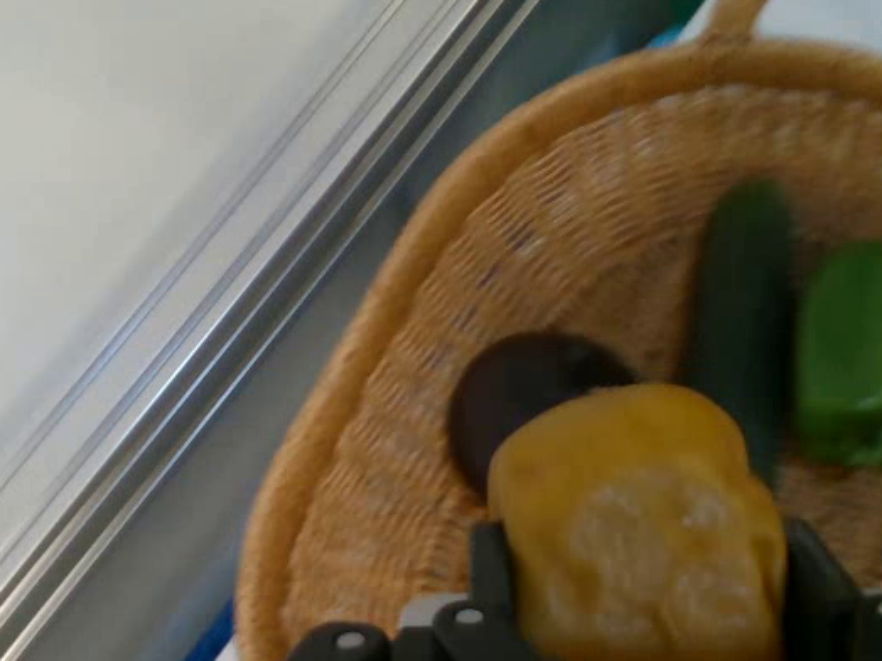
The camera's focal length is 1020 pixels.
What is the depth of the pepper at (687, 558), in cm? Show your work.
Actual span ~ 4.2 cm
Edges: (516, 562), (784, 557)
Apparent span = sqrt((784 - 516)**2 + (562 - 557)**2) = 268 px
Distance = focal length * actual span / apparent span = 1020 * 4.2 / 268 = 16.0 cm
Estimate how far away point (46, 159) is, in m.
0.56
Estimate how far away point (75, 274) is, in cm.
57.5
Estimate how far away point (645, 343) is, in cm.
44.4
